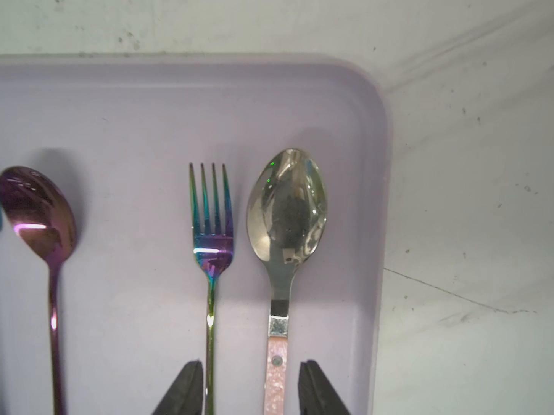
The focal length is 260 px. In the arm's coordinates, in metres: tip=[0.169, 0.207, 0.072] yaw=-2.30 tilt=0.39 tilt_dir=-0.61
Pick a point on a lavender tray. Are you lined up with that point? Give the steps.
Lavender tray: pixel (132, 98)
Spot straight below the gripper: (260, 313)
Gap right in the image ≈ -0.069 m
Gap up in the image ≈ 0.112 m
Image right, in the arm's axes = (cos(yaw), sin(yaw)) = (cos(-2.30), sin(-2.30)) = (-0.666, -0.746)
Image up, in the arm's axes = (-sin(yaw), cos(yaw)) = (0.746, -0.666)
Move = gap right × image right + gap up × image up = -0.069 × (-0.666, -0.746) + 0.112 × (0.746, -0.666) = (0.130, -0.023) m
New position = tip + move = (0.169, 0.207) + (0.130, -0.023) = (0.299, 0.184) m
Length of the move = √(0.130² + (-0.023)²) = 0.132 m
Lined up (within 0.02 m)? 0.132 ≥ 0.02, so no
